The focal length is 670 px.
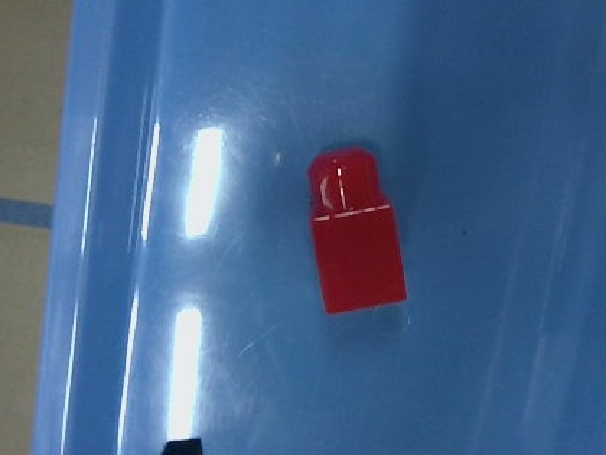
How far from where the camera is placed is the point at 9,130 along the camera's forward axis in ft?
0.904

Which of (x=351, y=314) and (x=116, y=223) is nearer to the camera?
(x=116, y=223)

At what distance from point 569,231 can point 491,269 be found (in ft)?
0.122

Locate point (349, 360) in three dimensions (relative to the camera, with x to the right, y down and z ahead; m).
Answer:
(0.021, 0.058, 0.294)

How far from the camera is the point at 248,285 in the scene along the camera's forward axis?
28.8cm

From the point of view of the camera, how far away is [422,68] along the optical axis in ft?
0.880

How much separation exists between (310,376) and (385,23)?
0.153m

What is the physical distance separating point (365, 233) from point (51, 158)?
13.1 cm

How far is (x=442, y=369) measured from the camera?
29.4 cm

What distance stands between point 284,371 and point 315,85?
0.405 feet

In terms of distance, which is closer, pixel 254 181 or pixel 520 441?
pixel 254 181

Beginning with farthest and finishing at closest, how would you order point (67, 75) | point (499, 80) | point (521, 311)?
point (521, 311), point (499, 80), point (67, 75)

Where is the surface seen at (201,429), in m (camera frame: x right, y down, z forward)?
(-0.044, 0.089, 0.300)

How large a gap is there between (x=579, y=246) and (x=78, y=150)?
20.7 centimetres

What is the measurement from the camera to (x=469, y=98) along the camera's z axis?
10.64 inches

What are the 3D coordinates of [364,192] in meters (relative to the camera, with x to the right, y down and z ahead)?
(0.023, -0.013, 0.253)

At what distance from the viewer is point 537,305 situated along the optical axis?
288mm

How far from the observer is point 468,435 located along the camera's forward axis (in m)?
0.301

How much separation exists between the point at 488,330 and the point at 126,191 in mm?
164

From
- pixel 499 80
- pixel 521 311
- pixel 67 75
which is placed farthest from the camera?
pixel 521 311

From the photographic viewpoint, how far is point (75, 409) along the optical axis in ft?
0.903

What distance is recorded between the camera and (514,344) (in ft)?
0.958

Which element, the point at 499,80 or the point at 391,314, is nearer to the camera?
the point at 499,80
